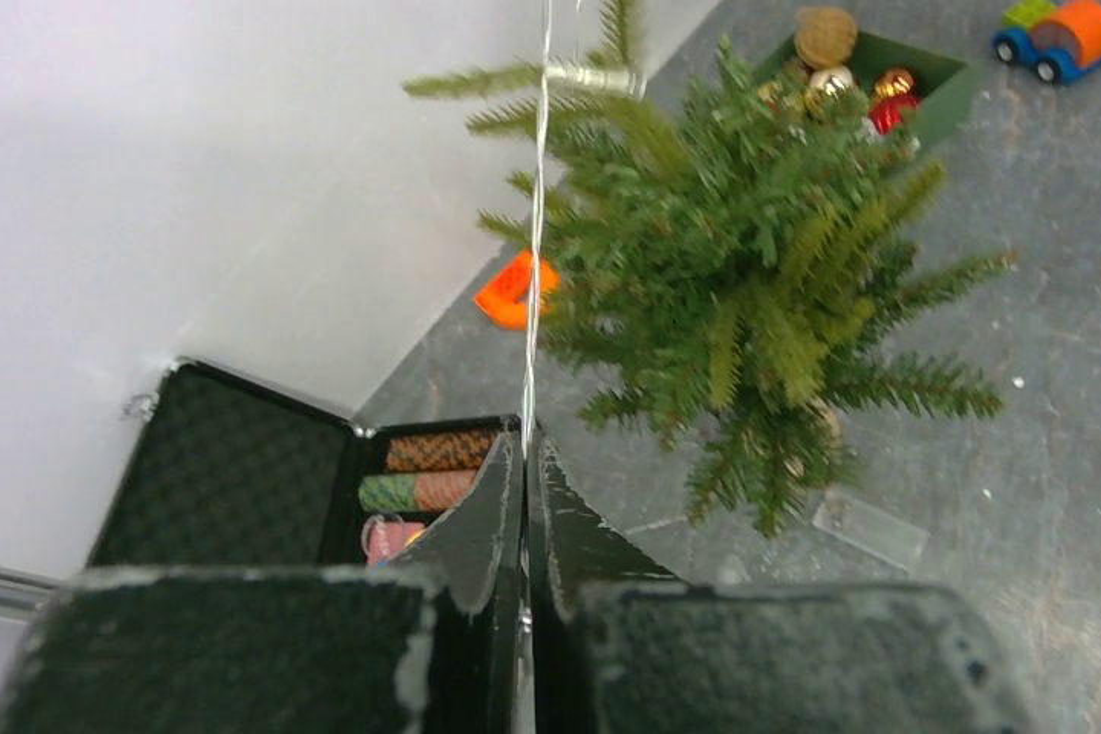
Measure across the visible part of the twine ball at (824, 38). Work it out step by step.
Real span ≈ 6.0 cm
Edge pixels: (794, 38), (855, 38)
Apparent span = 855 - 794 = 61 px
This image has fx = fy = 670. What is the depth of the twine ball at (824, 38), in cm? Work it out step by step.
Distance = focal length * real span / apparent span = 670 * 6.0 / 61 = 65.9 cm
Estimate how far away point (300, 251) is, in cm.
67.8
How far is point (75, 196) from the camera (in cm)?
52.9
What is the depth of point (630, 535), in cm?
59.7
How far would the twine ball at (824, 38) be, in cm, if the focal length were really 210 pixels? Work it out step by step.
Distance = focal length * real span / apparent span = 210 * 6.0 / 61 = 20.7 cm
